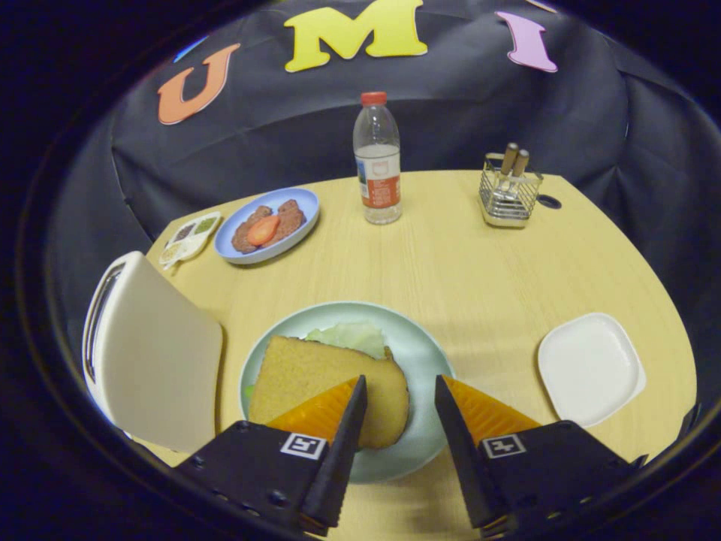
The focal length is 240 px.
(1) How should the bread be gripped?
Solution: Close the fingers gently on its sides so it isn't crushed and the filling stays in.
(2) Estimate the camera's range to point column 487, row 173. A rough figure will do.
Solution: Close to 318 millimetres.
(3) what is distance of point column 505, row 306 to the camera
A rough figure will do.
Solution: Point column 505, row 306 sits about 235 millimetres away.
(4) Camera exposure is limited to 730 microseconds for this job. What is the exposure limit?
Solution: 730 microseconds
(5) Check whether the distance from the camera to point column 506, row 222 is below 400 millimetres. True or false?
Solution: true
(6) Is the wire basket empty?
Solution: No, it holds utensils.
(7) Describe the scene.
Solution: A light wood table is set with plates of food, a clear bottle, a wire basket of utensils and a white toaster-like object. A two-fingered gripper reaches in over a sandwich-like item on the nearest plate. Behind the table, colourful letters hang on dark fabric.
